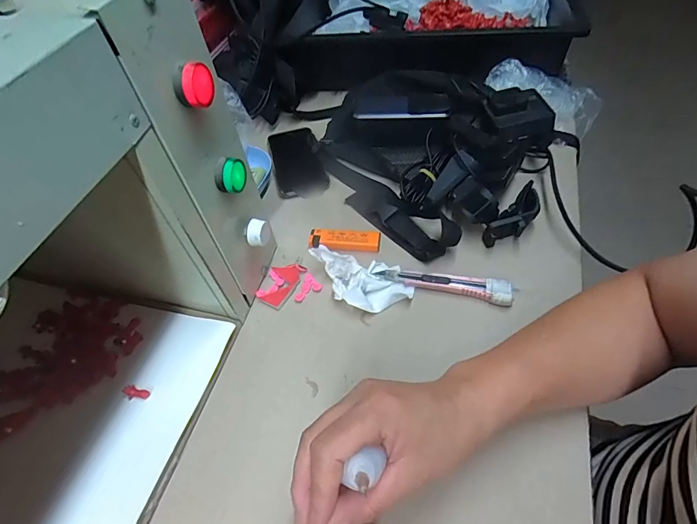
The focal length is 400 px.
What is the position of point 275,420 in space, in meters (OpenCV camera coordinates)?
(-0.063, 0.137, 0.344)

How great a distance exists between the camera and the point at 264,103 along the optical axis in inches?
23.52

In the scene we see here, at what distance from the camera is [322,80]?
0.666 metres

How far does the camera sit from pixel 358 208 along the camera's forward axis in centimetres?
49.5

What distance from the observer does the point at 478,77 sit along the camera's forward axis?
624mm

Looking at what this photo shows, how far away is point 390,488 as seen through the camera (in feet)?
0.744

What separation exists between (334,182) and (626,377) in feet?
1.244

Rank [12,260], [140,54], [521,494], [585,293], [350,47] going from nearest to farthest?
[12,260]
[140,54]
[521,494]
[585,293]
[350,47]

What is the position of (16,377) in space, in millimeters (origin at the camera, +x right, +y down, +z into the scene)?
(-308, 107, 369)

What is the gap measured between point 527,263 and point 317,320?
22.8cm

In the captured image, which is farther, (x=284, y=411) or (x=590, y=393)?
(x=284, y=411)

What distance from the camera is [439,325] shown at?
1.301 feet

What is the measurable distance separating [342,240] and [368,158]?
154 mm

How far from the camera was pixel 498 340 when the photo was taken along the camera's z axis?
1.261ft

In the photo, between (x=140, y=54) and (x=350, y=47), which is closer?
(x=140, y=54)

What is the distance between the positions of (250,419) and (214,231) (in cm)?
16.4

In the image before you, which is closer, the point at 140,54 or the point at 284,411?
the point at 140,54

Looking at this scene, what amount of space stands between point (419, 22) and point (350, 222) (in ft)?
1.662

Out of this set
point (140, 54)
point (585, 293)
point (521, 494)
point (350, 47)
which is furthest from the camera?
point (350, 47)

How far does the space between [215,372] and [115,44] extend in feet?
0.871

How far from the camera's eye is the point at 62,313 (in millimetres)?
413

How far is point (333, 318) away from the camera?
405 mm

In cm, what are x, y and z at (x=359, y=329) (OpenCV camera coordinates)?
(1.1, 6.7, 39.6)
